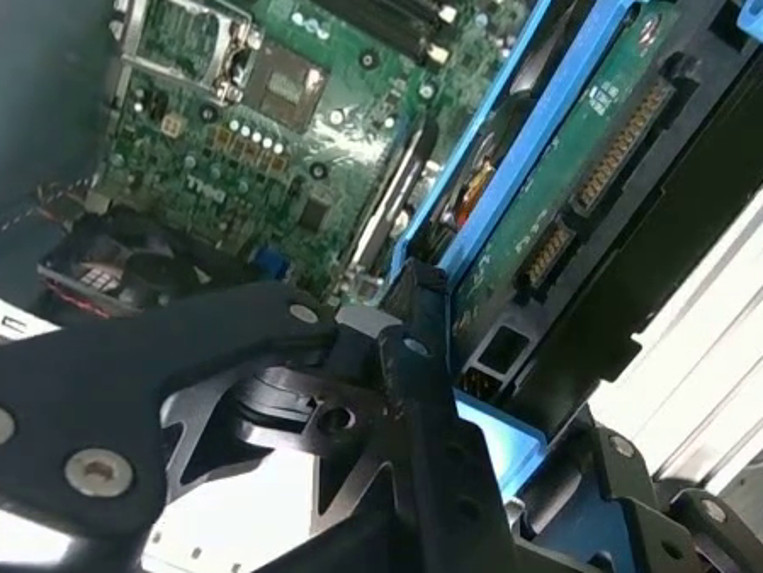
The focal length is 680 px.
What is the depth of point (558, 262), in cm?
11.8
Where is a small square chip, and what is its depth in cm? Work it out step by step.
Pixel: (284, 89)
Edge pixels: (252, 72), (319, 102)
Size in pixels = √((319 - 252)² + (102 - 72)²) = 73 px
Physical size ≈ 4.2 cm
Distance from the camera = focal length · physical size / size in pixels = 680 · 4.2 / 73 = 39.1 cm
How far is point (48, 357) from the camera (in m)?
0.076
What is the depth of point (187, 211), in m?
0.448
